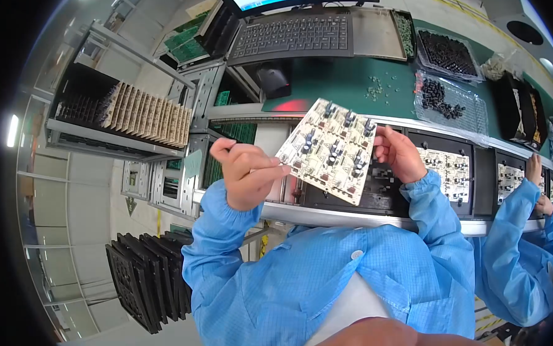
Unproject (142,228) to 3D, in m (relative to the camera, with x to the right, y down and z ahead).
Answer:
(-1.670, 0.660, 1.845)

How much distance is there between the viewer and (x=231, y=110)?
0.59 m

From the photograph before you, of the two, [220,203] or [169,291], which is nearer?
[220,203]

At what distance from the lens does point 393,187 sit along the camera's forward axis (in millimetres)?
418

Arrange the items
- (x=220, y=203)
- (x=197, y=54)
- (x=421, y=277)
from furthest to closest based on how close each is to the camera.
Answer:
(x=197, y=54), (x=220, y=203), (x=421, y=277)

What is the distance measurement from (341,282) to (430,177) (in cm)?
26.2

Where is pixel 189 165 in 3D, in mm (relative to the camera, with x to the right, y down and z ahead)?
(-341, -29, 686)

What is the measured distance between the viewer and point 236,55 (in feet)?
1.32

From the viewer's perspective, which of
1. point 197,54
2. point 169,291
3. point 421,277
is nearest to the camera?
point 421,277

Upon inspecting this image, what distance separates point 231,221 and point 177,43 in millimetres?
844

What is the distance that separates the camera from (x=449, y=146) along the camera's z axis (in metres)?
0.36

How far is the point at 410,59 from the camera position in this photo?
396mm

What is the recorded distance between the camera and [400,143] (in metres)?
0.30

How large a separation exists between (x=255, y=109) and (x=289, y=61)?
0.656 feet

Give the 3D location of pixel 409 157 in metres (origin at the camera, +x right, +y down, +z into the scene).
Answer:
(0.246, -0.031, 0.290)

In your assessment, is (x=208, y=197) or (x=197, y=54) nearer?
(x=208, y=197)

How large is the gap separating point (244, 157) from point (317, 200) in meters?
0.29

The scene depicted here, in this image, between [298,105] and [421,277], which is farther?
[298,105]

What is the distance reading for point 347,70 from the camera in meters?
0.48

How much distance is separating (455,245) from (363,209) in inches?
10.10

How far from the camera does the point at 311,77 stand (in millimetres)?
517

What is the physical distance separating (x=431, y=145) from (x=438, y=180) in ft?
0.58

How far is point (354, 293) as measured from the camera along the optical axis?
0.645ft
